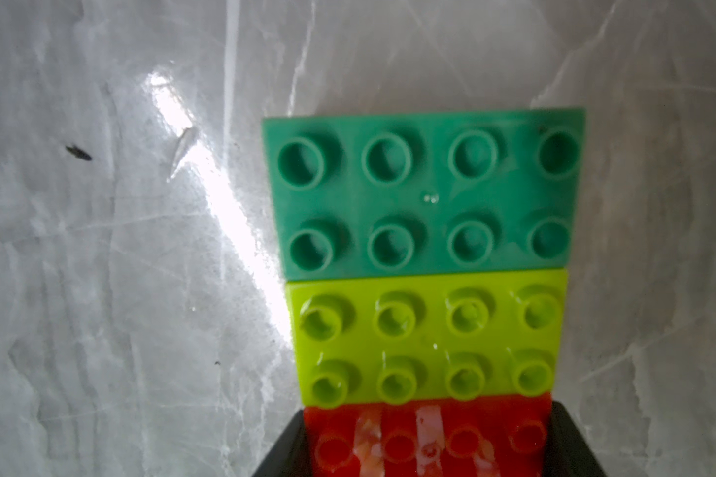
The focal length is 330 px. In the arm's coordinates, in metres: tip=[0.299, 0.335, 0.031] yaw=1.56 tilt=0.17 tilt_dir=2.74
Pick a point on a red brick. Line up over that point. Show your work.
Red brick: pixel (426, 452)
Where the gripper would land: (405, 429)
Error right in the image ≈ 0.004 m
Error up in the image ≈ 0.006 m (measured parallel to the ground, though from here the point appears below the landing spot)
Image right, in the arm's axes = (cos(yaw), sin(yaw)) = (cos(1.56), sin(1.56)) = (0.011, 1.000)
Image up, in the arm's axes = (-sin(yaw), cos(yaw)) = (-1.000, 0.011)
Move = error right × image right + error up × image up = 0.004 × (0.011, 1.000) + 0.006 × (-1.000, 0.011) = (-0.006, 0.004) m
Target = tip + move = (0.299, 0.335) + (-0.006, 0.004) = (0.293, 0.339) m
Distance to move = √((-0.006)² + 0.004²) = 0.007 m
Lined up to begin with (within 0.02 m)? 0.007 < 0.02, so yes
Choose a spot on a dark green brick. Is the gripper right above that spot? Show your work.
Dark green brick: pixel (423, 192)
Where the gripper would land: (405, 429)
Error right in the image ≈ 0.002 m
Error up in the image ≈ 0.066 m
Image right, in the arm's axes = (cos(yaw), sin(yaw)) = (cos(1.56), sin(1.56)) = (0.011, 1.000)
Image up, in the arm's axes = (-sin(yaw), cos(yaw)) = (-1.000, 0.011)
Move = error right × image right + error up × image up = 0.002 × (0.011, 1.000) + 0.066 × (-1.000, 0.011) = (-0.066, 0.003) m
Target = tip + move = (0.299, 0.335) + (-0.066, 0.003) = (0.233, 0.338) m
Distance to move = √((-0.066)² + 0.003²) = 0.066 m
Lined up (within 0.02 m)? 0.066 ≥ 0.02, so no
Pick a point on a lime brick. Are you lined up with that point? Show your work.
Lime brick: pixel (426, 338)
Where the gripper would land: (405, 429)
Error right in the image ≈ 0.004 m
Error up in the image ≈ 0.036 m
Image right, in the arm's axes = (cos(yaw), sin(yaw)) = (cos(1.56), sin(1.56)) = (0.011, 1.000)
Image up, in the arm's axes = (-sin(yaw), cos(yaw)) = (-1.000, 0.011)
Move = error right × image right + error up × image up = 0.004 × (0.011, 1.000) + 0.036 × (-1.000, 0.011) = (-0.036, 0.004) m
Target = tip + move = (0.299, 0.335) + (-0.036, 0.004) = (0.263, 0.339) m
Distance to move = √((-0.036)² + 0.004²) = 0.036 m
Lined up (within 0.02 m)? 0.036 ≥ 0.02, so no
